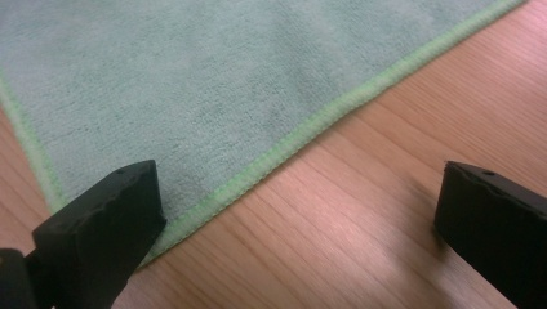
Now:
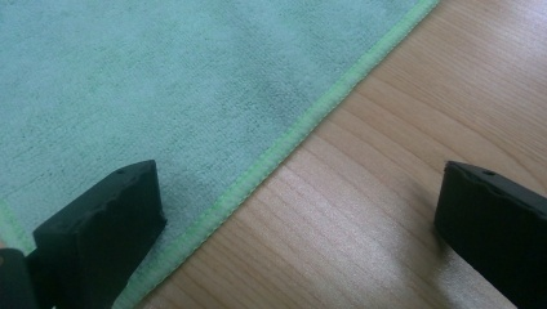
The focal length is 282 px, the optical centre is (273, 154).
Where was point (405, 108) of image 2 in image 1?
hidden
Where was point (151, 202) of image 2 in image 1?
on the gripper
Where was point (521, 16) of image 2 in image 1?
out of view
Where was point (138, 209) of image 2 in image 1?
on the gripper
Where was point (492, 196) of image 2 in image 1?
on the gripper
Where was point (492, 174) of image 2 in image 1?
on the gripper
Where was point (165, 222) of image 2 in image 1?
on the gripper
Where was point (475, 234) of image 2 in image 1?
on the gripper
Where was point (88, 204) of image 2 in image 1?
on the gripper
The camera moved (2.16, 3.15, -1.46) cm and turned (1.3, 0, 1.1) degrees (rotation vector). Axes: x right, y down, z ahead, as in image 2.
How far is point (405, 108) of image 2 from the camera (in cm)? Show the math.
In image 1: hidden, so can't triangulate
Depth by eye ≈ 11.5 cm
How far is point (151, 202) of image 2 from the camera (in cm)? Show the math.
In image 1: it moves with the camera, so can't triangulate
Depth by eye ≈ 7.8 cm
